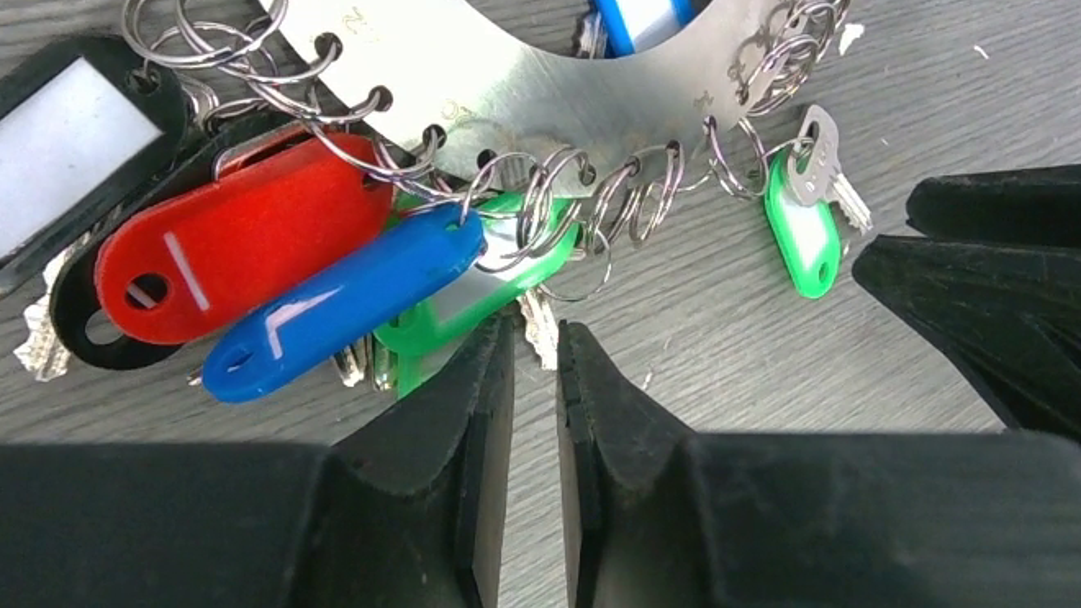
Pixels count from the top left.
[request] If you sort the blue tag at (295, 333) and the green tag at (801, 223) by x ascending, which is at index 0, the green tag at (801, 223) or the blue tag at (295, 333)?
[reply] The blue tag
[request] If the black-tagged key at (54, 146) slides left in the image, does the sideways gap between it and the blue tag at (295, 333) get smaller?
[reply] No
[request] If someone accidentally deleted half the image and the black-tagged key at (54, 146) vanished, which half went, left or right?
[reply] Left
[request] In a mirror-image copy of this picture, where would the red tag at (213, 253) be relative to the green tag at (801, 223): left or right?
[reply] Right
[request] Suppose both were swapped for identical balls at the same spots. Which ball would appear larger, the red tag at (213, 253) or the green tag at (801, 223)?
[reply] The red tag
